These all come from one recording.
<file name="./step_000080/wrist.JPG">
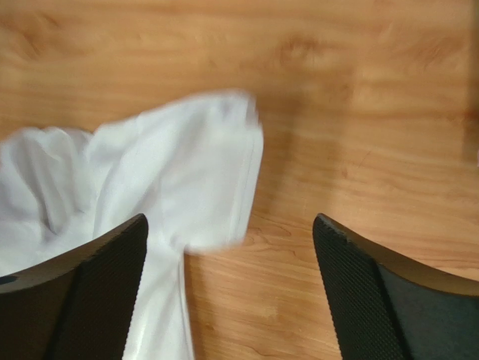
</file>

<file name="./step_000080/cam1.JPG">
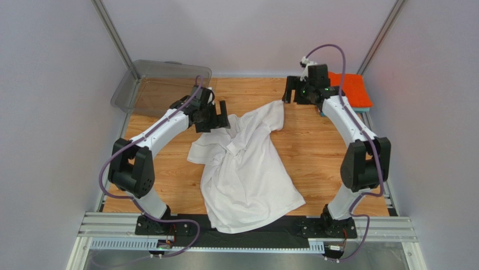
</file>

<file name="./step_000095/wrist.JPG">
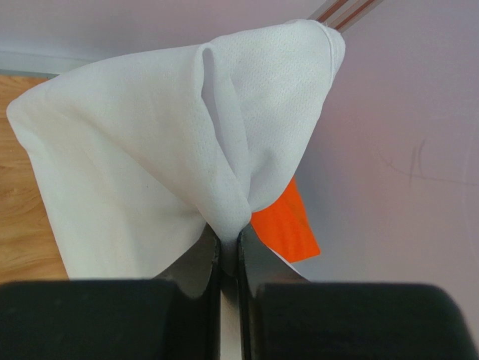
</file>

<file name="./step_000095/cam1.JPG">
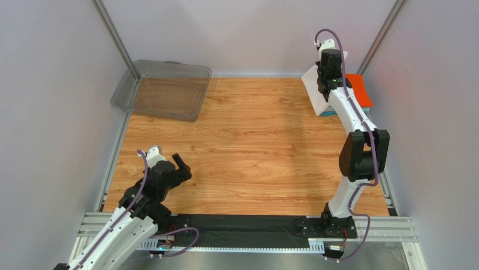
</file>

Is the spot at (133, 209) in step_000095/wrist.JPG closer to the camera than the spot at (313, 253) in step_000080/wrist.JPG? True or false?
True

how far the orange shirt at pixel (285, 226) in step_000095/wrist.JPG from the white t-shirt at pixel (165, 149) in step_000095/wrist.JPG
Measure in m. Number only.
0.26

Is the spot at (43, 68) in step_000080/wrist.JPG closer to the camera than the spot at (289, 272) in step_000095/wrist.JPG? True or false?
False

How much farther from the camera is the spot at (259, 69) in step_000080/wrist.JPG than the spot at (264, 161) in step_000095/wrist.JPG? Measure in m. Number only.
0.17

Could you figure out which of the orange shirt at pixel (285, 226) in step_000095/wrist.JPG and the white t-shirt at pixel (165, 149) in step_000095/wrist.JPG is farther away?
orange shirt

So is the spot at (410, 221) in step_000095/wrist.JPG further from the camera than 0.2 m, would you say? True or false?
True

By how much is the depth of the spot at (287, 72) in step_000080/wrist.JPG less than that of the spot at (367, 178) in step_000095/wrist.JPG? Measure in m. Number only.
0.08

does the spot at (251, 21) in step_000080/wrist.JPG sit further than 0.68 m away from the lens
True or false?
False

